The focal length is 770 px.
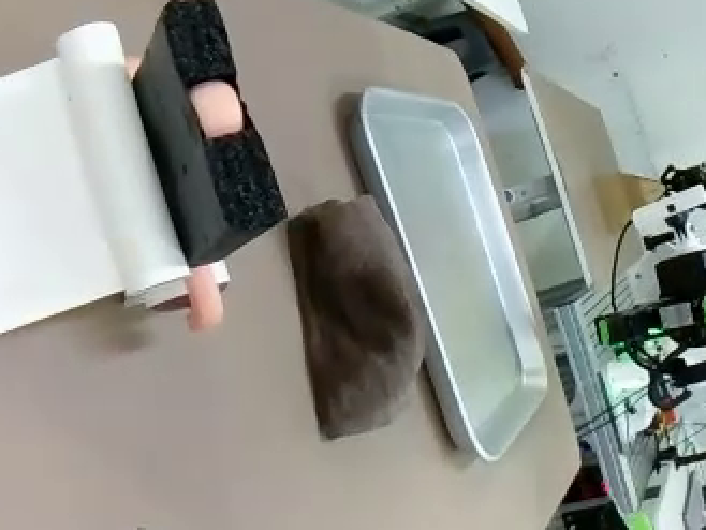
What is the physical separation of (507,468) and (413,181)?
0.318 meters

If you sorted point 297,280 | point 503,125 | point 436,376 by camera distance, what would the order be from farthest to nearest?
point 503,125 > point 436,376 > point 297,280

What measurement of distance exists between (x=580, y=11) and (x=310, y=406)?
3.791 m

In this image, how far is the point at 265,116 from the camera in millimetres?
573

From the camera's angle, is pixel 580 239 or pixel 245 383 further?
pixel 580 239

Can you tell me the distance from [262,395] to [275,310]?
0.214ft

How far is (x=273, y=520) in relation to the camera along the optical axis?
0.443 m

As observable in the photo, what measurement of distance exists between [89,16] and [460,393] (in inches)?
17.43

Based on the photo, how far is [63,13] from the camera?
1.362 feet

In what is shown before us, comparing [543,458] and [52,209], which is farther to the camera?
[543,458]

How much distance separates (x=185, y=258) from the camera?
30.0cm

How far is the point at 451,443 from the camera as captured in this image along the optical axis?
2.266ft

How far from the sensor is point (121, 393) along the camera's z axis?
0.376 m

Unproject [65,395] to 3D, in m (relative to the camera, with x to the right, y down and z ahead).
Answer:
(-0.136, 0.059, 0.344)

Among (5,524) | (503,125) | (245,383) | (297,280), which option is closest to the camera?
(5,524)

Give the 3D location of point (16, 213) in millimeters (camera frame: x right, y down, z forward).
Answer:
(-138, -23, 298)

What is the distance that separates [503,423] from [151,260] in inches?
21.65

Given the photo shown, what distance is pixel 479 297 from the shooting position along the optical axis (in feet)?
2.818

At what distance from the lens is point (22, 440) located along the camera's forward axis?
1.032ft

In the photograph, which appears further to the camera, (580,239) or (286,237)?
(580,239)

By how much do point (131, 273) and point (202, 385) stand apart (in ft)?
0.498

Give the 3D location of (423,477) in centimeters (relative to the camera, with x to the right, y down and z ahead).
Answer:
(5.8, 17.5, 62.2)

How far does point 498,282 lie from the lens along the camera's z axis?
0.927 meters
